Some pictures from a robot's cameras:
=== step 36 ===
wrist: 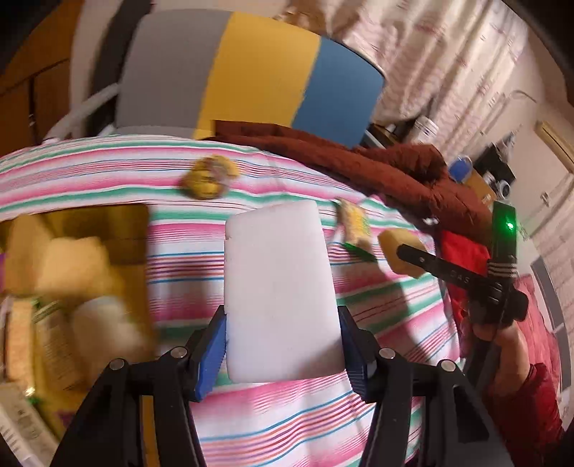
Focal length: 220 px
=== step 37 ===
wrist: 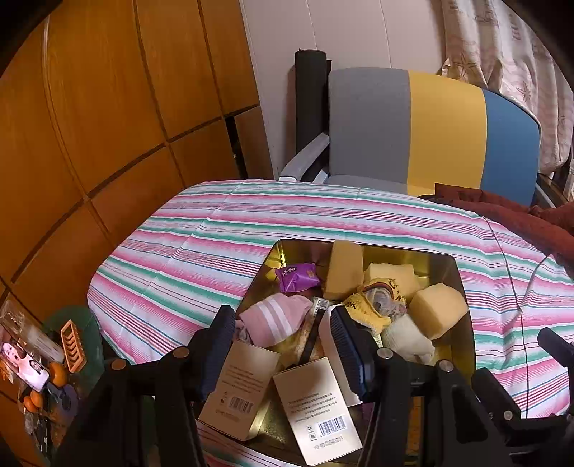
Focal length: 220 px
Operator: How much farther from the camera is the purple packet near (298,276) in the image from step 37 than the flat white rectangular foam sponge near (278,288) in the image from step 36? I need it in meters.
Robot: 0.190 meters
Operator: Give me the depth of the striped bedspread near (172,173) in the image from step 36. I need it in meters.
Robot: 0.272 meters
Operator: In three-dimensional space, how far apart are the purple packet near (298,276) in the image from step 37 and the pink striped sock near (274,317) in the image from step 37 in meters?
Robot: 0.075 meters
